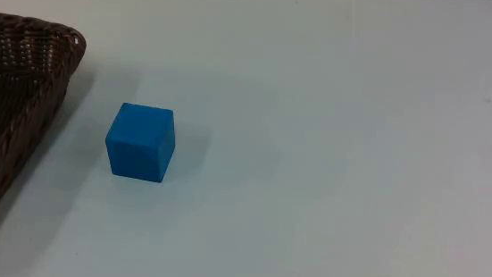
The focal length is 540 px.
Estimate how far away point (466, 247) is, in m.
0.457
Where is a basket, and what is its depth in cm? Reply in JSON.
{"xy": [11, 150], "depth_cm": 45.1}
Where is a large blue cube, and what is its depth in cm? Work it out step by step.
Location: (141, 142)
Edge pixels: (134, 178), (146, 106)
Apparent size = √((146 − 134)² + (178 − 106)²) = 73 px
Physical size ≈ 6.8 cm
Depth = focal length × physical size / apparent size = 540 × 6.8 / 73 = 50.3 cm
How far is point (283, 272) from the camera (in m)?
0.444
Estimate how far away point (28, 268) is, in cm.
45.0
